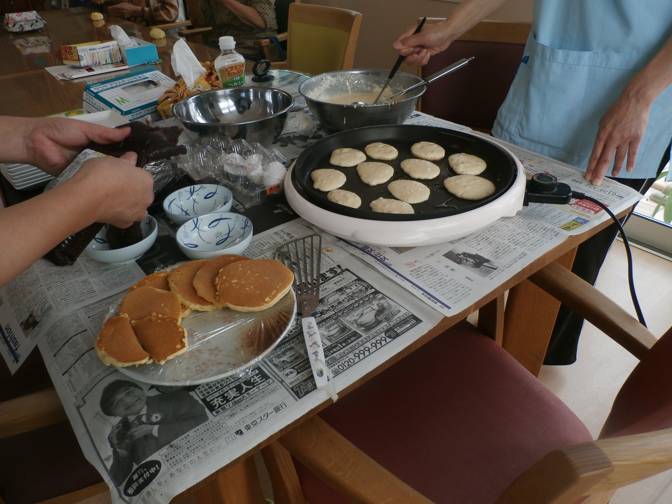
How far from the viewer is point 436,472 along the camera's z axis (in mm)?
766

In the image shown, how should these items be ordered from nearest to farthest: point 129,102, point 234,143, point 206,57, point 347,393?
point 347,393 < point 234,143 < point 129,102 < point 206,57

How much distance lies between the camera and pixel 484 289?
2.42 feet

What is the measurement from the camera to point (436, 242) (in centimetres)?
81

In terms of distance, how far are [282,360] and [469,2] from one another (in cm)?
127

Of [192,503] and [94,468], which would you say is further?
[192,503]

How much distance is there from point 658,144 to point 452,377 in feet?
2.65

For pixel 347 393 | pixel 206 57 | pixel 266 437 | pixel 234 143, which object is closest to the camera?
pixel 266 437

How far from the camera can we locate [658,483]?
1.26 m

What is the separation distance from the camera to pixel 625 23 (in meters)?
1.03

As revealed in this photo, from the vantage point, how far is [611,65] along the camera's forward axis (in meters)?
1.08

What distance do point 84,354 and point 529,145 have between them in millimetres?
1240

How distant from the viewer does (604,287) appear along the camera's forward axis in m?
1.91

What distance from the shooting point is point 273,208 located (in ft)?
3.18

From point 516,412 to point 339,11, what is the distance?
6.35 feet

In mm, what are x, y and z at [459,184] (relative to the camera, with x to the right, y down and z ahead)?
(273, -148, 942)

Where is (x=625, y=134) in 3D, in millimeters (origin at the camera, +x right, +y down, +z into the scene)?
(649, -264, 960)

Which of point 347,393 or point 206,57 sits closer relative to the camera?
point 347,393

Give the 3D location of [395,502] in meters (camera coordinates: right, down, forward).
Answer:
(0.07, 0.31, 0.53)

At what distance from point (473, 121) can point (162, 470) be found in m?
1.75

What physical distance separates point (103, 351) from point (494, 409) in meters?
0.73

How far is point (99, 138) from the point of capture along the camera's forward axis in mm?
852

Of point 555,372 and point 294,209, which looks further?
point 555,372
